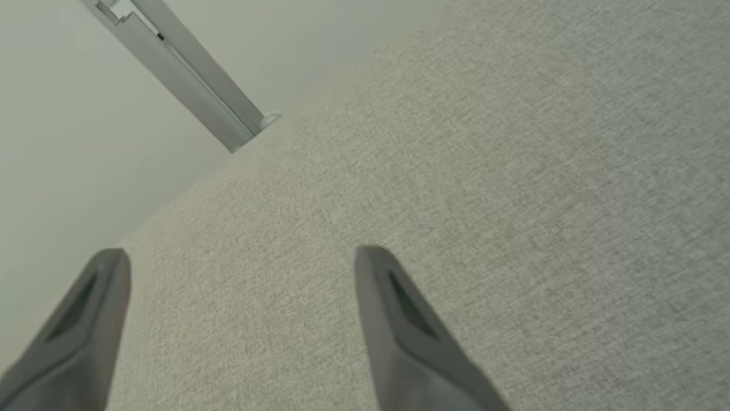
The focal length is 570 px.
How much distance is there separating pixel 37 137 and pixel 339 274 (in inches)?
24.79

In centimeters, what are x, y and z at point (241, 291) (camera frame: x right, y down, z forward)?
(-6.9, 4.9, 31.8)

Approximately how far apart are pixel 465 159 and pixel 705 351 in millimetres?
134

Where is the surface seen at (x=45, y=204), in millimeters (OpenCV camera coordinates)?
(-474, -2, 775)

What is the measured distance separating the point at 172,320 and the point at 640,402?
0.25 meters

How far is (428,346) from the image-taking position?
0.295 ft

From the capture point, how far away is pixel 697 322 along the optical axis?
19.7cm

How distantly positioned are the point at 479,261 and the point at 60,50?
641 mm

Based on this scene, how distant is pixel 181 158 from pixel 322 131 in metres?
0.45

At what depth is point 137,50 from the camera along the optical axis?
697 millimetres

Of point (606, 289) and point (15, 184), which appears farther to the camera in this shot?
point (15, 184)

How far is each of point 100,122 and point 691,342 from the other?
72.1cm

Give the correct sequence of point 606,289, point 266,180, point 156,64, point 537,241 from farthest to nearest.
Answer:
point 156,64 > point 266,180 > point 537,241 > point 606,289

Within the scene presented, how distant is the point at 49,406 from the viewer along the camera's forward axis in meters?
0.07

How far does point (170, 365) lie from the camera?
1.016 feet

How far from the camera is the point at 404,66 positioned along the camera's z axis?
1.303 ft

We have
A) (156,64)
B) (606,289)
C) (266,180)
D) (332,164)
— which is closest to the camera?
(606,289)

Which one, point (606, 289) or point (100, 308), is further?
point (606, 289)

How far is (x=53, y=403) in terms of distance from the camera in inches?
2.73

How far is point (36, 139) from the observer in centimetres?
72.0

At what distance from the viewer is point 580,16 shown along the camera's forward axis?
0.33 meters

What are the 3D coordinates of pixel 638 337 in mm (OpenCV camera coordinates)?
(84, 42, 202)

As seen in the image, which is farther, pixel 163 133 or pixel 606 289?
pixel 163 133
